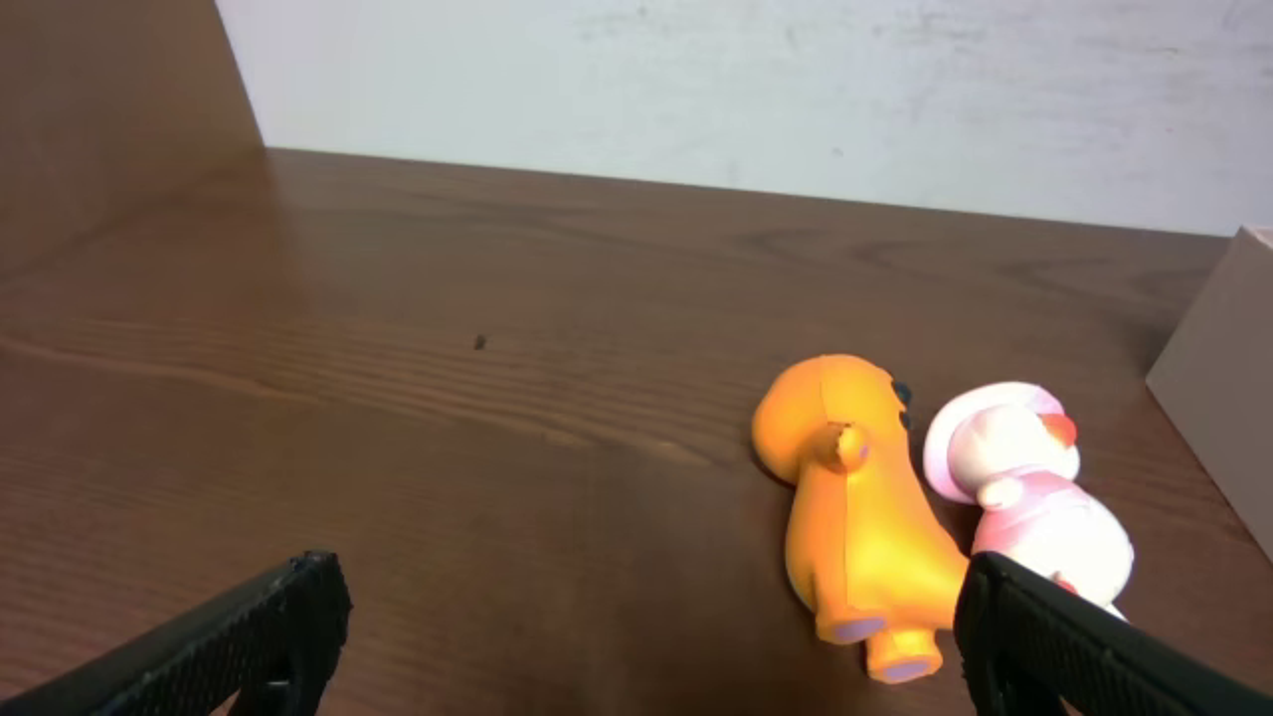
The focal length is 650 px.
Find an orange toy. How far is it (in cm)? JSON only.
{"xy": [878, 565], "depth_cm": 22.3}
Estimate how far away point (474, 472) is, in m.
0.32
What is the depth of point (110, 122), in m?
0.52
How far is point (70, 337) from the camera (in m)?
0.41
